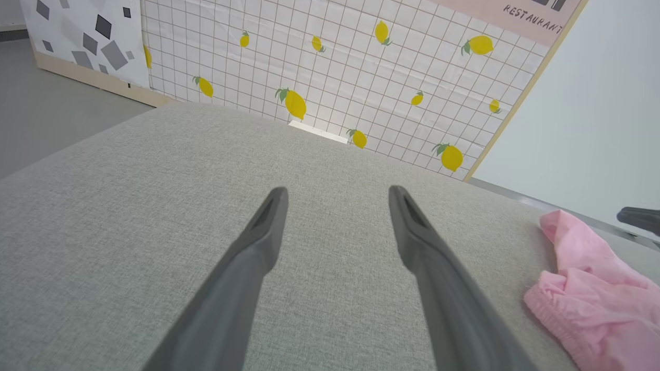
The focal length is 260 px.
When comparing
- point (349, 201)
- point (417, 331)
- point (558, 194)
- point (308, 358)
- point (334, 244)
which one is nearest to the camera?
point (308, 358)

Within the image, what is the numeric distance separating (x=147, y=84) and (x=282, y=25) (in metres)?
0.59

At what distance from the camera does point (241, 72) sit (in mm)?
855

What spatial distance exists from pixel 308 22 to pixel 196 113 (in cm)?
54.3

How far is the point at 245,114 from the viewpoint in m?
0.42

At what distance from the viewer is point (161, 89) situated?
36.87 inches

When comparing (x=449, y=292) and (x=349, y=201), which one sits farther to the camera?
(x=349, y=201)

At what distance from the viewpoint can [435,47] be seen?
724mm

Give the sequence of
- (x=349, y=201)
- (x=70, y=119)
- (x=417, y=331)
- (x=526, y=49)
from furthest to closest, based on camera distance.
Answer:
(x=70, y=119), (x=526, y=49), (x=349, y=201), (x=417, y=331)

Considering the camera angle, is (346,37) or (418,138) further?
(418,138)

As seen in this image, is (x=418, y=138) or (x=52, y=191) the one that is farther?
(x=418, y=138)

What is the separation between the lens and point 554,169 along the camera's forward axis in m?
1.04

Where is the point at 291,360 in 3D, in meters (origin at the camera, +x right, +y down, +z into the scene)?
(-0.023, 0.105, 0.154)

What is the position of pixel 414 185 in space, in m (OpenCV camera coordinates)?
(0.116, -0.001, 0.356)

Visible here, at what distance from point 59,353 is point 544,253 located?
43.9 cm

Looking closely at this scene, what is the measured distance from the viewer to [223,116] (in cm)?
38.5

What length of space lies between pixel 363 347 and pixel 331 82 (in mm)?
793

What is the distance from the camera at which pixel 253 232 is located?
8.4 cm

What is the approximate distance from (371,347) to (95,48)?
1298mm

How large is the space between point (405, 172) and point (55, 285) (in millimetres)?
377

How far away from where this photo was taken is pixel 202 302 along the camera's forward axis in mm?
62

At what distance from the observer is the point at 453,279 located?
0.218ft

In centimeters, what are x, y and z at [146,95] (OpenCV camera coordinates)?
(-71.9, -35.3, 96.1)
